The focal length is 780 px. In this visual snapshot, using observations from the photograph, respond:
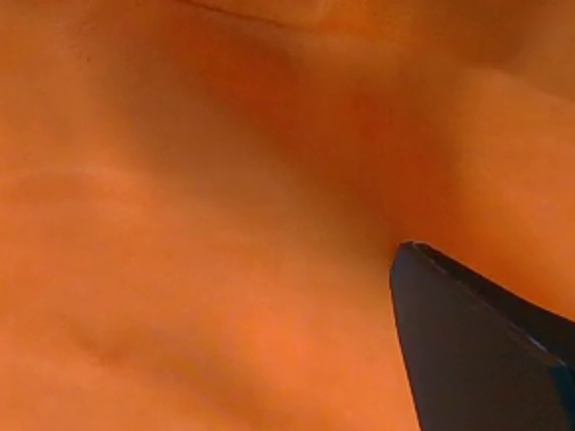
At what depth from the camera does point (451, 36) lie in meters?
0.160

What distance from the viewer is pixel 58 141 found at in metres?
0.179

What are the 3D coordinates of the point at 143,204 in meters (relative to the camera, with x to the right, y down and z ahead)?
(-0.035, -0.003, 0.185)

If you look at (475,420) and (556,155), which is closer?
(475,420)

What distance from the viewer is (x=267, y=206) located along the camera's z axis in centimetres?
18.2

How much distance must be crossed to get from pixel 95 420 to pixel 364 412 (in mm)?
76

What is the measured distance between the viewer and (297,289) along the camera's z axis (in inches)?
7.57

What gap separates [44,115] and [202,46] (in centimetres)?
4.3

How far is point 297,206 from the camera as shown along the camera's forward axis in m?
0.181

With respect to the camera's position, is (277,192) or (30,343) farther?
(30,343)

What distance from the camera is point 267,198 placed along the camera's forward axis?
0.181 metres

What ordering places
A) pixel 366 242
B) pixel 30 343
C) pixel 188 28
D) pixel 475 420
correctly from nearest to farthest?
pixel 475 420, pixel 188 28, pixel 366 242, pixel 30 343

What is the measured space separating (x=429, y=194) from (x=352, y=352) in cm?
4.8

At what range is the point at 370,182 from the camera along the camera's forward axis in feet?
0.579

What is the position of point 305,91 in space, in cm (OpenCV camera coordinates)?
(0.4, -2.7, 16.8)

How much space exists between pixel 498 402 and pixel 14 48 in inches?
4.93

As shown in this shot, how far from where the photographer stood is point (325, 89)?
16.7cm

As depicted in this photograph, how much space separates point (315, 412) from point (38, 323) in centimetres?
7.8

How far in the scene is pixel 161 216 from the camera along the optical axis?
0.186 meters

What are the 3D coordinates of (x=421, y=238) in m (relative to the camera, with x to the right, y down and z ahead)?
(0.030, 0.005, 0.182)

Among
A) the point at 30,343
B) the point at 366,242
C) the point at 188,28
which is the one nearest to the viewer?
the point at 188,28

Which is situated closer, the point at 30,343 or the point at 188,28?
the point at 188,28

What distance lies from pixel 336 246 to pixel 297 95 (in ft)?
0.125
